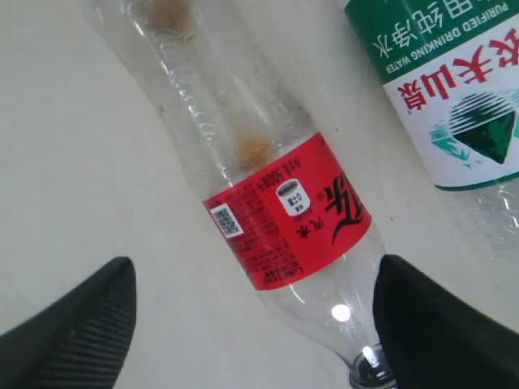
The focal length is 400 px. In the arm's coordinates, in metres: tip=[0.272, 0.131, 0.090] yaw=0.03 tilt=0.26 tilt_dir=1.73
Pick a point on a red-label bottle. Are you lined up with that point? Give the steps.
Red-label bottle: pixel (285, 211)
Spot straight below the gripper: (258, 247)
Offset right in the picture ≈ 0.010 m
Offset up in the picture ≈ 0.016 m
Picture right, in the arm's axes = (cos(yaw), sin(yaw)) = (cos(0.03), sin(0.03)) = (1.000, 0.030)
Picture up, in the arm's axes = (-sin(yaw), cos(yaw)) = (-0.030, 1.000)
Move = offset right × picture right + offset up × picture up = 0.010 × (1.000, 0.030) + 0.016 × (-0.030, 1.000) = (0.010, 0.016) m
Goal = tip + move = (0.272, 0.131) + (0.010, 0.016) = (0.282, 0.147) m
Distance to move = √(0.010² + 0.016²) = 0.019 m
Lined up (within 0.02 m)? 0.019 < 0.02, so yes
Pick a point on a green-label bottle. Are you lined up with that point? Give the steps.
Green-label bottle: pixel (438, 106)
Spot straight below the gripper: (258, 247)
Offset right in the picture ≈ 0.070 m
Offset up in the picture ≈ 0.058 m
Picture right, in the arm's axes = (cos(yaw), sin(yaw)) = (cos(0.03), sin(0.03)) = (1.000, 0.030)
Picture up, in the arm's axes = (-sin(yaw), cos(yaw)) = (-0.030, 1.000)
Move = offset right × picture right + offset up × picture up = 0.070 × (1.000, 0.030) + 0.058 × (-0.030, 1.000) = (0.068, 0.060) m
Goal = tip + move = (0.272, 0.131) + (0.068, 0.060) = (0.340, 0.191) m
Distance to move = √(0.068² + 0.060²) = 0.091 m
Lined up (within 0.02 m)? 0.091 ≥ 0.02, so no
